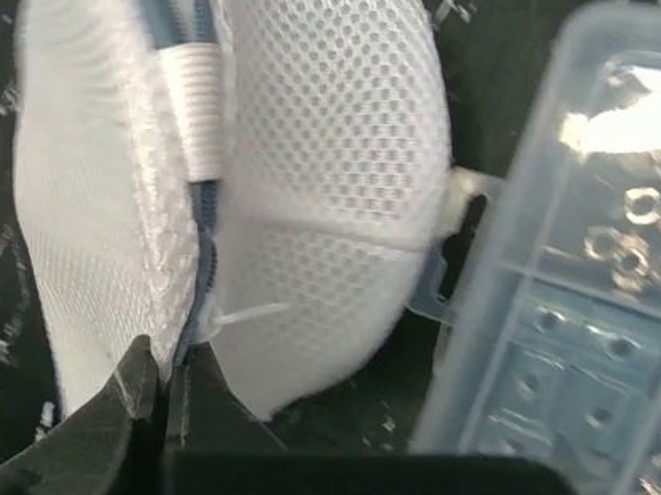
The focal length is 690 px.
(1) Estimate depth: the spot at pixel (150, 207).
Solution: Looks like 0.113 m.
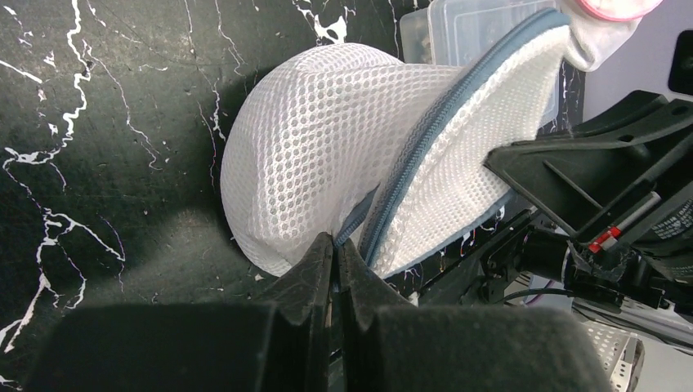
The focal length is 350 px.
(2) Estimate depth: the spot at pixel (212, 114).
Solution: Looks like 0.197 m.
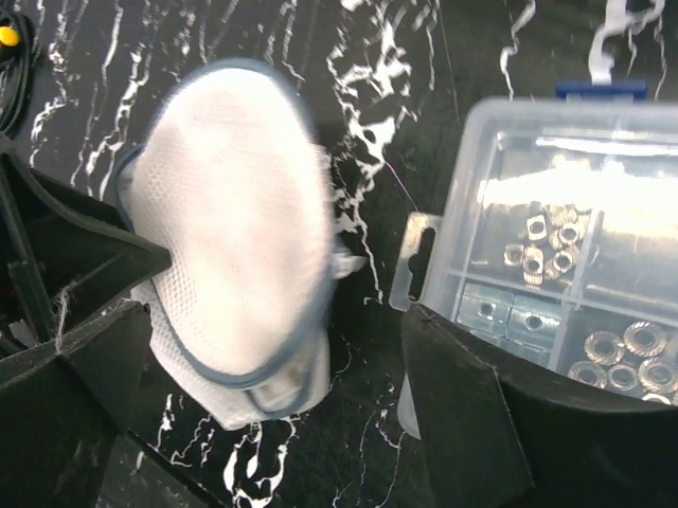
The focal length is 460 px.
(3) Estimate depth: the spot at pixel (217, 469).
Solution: Looks like 0.286 m.
